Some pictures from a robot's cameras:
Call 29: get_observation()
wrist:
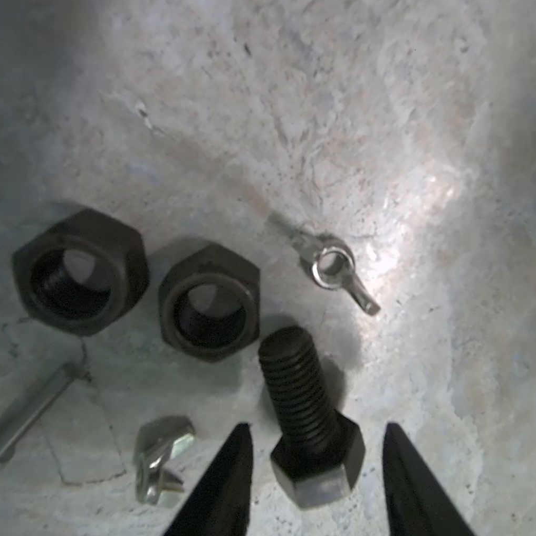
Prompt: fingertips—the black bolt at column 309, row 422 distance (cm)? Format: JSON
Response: {"value_cm": 0.4}

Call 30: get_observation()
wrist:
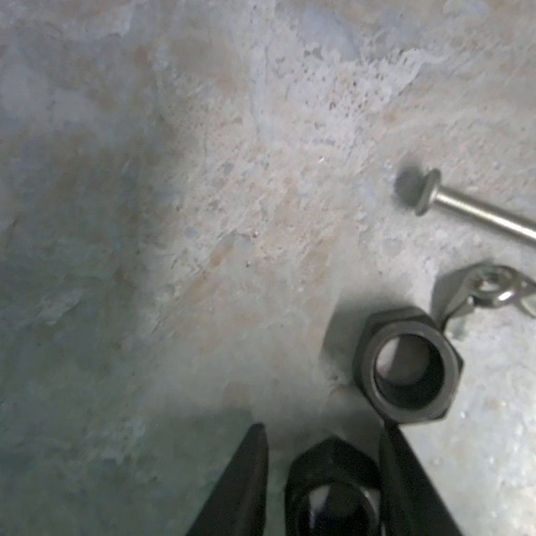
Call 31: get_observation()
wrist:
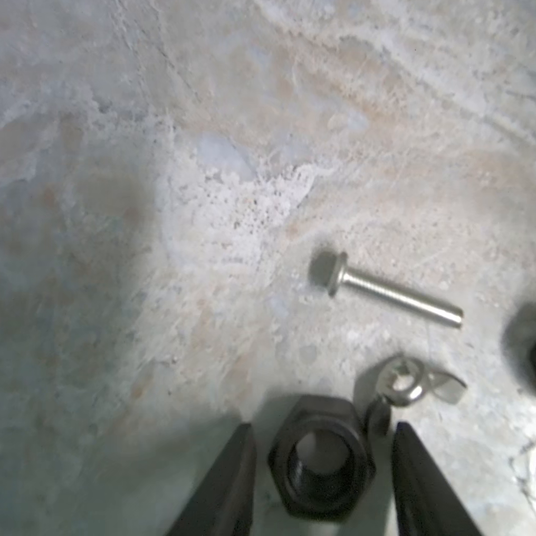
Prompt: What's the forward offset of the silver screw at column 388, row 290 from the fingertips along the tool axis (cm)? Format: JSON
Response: {"value_cm": 1.7}

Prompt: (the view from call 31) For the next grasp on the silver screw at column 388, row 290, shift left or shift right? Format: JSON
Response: {"value": "right"}

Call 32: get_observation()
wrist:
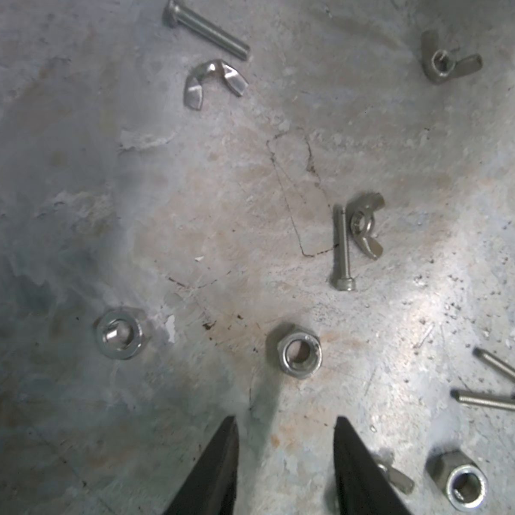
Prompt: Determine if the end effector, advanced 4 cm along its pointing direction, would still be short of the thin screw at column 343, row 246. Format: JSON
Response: {"value": true}

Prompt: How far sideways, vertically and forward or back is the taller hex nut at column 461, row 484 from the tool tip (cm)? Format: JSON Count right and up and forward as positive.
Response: {"right_cm": 7.9, "up_cm": -5.7, "forward_cm": 1.2}

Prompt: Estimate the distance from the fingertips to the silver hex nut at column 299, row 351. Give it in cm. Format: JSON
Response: {"value_cm": 4.0}

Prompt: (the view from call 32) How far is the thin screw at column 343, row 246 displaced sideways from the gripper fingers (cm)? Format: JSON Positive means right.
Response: {"right_cm": 2.5}

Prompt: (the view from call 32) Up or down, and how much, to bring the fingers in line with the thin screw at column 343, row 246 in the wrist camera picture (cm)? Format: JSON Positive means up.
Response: {"up_cm": 3.3}

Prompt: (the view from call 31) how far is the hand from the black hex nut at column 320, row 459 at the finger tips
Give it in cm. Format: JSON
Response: {"value_cm": 0.6}

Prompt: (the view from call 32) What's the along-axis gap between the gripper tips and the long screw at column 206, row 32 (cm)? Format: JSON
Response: {"value_cm": 9.4}

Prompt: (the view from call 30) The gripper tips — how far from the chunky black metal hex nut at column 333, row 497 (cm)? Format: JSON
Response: {"value_cm": 1.4}

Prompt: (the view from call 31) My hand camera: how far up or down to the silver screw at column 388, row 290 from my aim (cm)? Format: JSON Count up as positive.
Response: {"up_cm": 3.1}

